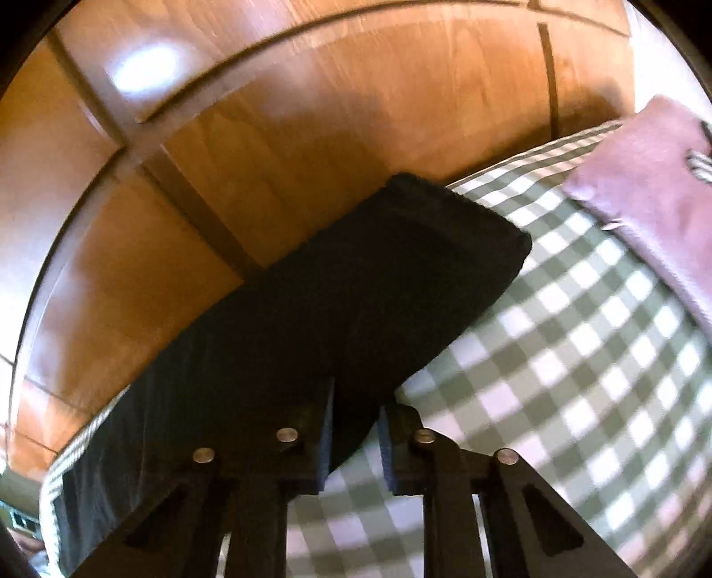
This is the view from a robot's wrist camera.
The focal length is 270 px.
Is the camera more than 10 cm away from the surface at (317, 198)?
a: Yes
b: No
a
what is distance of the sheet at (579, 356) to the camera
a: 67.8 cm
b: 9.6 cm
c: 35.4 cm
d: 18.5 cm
b
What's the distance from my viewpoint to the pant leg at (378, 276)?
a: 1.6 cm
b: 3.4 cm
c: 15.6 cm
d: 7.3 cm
c
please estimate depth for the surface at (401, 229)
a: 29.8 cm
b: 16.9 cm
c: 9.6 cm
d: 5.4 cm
b
